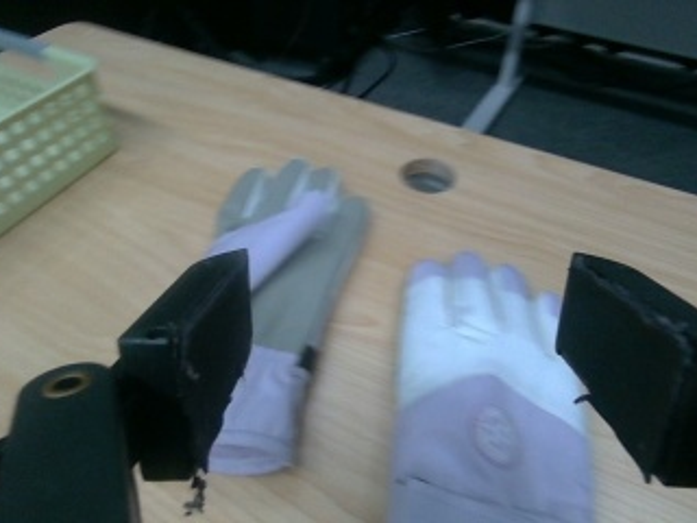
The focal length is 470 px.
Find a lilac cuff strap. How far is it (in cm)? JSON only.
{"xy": [255, 443], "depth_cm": 23.5}
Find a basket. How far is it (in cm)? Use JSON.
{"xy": [5, 131], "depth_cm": 33.9}
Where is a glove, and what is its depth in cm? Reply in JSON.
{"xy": [290, 219], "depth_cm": 31.8}
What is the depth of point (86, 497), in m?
0.047
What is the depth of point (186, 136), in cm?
45.8
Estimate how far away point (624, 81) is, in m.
1.747
